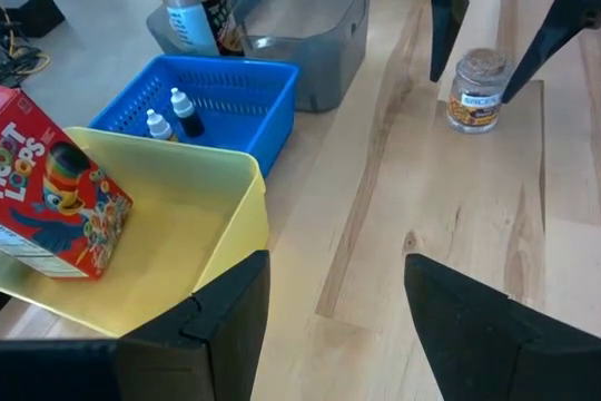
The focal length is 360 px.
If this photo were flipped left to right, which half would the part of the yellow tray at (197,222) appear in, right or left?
Right
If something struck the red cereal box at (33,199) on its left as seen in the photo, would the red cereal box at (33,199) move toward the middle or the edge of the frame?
The middle
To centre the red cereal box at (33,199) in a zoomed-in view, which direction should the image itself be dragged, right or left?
Right
